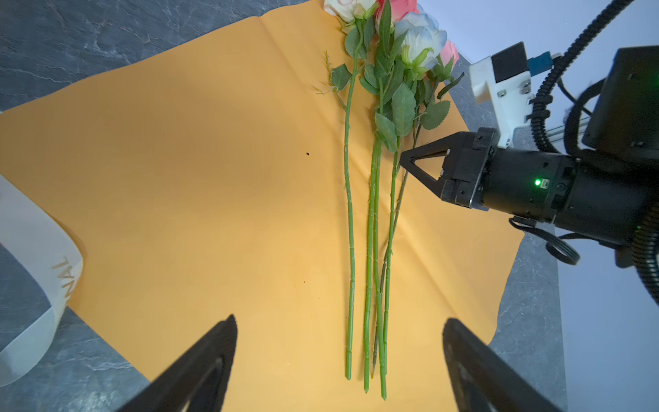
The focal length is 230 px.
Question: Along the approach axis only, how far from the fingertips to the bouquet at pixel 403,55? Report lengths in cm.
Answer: roughly 28.9 cm

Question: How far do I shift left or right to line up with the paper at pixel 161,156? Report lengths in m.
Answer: left by 0.153 m

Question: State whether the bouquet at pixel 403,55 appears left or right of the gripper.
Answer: right

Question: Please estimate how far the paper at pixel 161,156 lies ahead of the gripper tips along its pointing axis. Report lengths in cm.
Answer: roughly 14.5 cm

